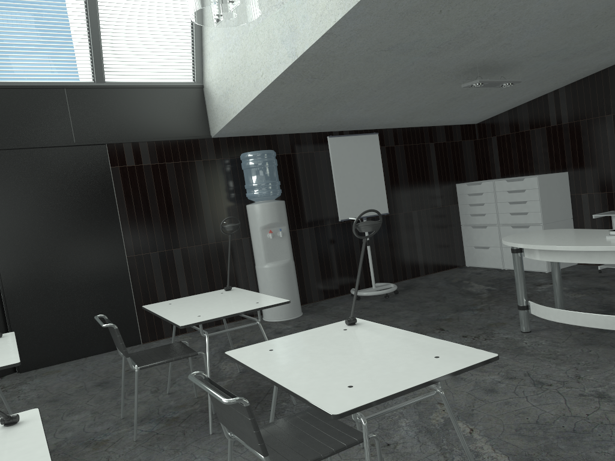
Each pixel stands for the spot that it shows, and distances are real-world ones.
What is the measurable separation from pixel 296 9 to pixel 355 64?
70 centimetres

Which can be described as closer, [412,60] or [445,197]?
[412,60]

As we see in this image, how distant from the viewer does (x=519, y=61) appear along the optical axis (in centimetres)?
513

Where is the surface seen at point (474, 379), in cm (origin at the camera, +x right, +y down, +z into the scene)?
(106, 95, 338)

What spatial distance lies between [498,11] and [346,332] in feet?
9.13

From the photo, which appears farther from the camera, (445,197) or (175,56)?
(445,197)

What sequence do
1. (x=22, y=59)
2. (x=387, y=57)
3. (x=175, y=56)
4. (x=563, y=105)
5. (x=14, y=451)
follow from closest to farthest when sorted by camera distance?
1. (x=14, y=451)
2. (x=387, y=57)
3. (x=22, y=59)
4. (x=175, y=56)
5. (x=563, y=105)

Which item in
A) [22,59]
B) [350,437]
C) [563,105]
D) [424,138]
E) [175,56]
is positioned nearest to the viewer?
[350,437]

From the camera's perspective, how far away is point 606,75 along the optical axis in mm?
6022

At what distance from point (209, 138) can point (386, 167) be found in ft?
7.77

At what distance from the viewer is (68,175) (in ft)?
16.2

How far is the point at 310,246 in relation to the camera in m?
6.24

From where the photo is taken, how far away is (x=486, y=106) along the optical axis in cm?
672

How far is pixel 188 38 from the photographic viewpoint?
5.43m

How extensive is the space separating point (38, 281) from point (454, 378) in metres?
3.68

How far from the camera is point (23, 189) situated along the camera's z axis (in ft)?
15.6

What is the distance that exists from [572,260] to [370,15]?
2.14 metres

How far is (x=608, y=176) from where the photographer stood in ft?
20.2

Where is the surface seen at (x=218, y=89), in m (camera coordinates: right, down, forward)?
(-0.89, -1.41, 5.30)

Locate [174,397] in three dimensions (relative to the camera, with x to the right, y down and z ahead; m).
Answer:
(-0.93, 1.16, 3.71)

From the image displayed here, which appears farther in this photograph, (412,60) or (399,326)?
(399,326)

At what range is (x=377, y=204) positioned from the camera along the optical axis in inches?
245

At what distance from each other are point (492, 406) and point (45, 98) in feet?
14.6
